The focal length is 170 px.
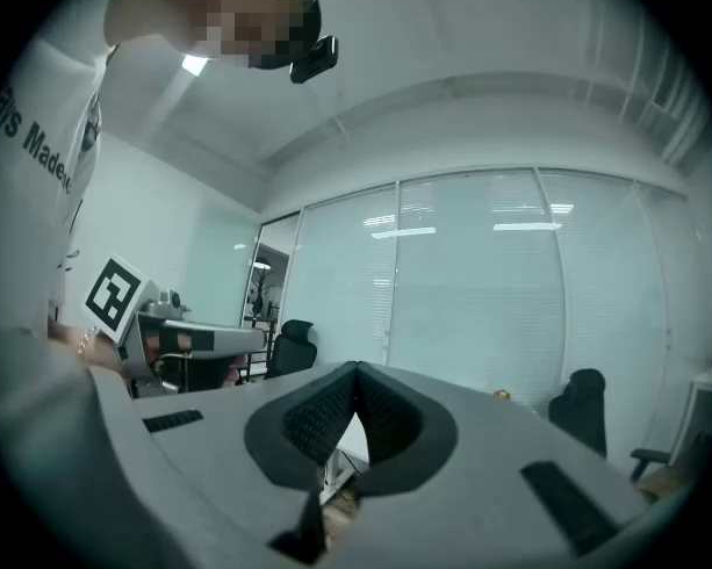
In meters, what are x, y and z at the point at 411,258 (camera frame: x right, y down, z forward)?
(0.376, -0.176, 1.147)

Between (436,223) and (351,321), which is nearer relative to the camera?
(436,223)

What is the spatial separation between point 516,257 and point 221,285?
111.71 inches

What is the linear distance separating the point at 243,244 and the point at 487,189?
2.69m

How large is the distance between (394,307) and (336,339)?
51.6cm

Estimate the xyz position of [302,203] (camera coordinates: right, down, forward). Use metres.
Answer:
(-0.603, -0.909, 1.828)

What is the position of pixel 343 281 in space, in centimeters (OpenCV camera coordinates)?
(-10.1, -2.3, 138.2)

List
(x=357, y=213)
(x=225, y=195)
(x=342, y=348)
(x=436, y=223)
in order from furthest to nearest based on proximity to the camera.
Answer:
(x=225, y=195)
(x=357, y=213)
(x=342, y=348)
(x=436, y=223)

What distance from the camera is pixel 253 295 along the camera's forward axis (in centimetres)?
228.2

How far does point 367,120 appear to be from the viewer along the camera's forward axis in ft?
5.38

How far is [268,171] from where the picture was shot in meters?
2.36

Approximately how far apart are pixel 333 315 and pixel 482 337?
3.364 feet

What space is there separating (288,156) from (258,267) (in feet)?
5.81

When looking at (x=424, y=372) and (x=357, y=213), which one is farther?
(x=357, y=213)

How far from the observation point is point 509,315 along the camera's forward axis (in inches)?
30.85

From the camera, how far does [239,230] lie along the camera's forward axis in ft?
6.77

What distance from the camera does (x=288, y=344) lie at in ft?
4.37

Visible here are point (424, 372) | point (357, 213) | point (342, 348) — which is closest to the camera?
point (424, 372)

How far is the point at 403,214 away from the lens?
4.058ft

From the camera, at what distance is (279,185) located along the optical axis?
7.342 feet

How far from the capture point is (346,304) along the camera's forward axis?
1324 mm

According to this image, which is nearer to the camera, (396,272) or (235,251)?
(396,272)

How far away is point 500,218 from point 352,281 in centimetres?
110.8
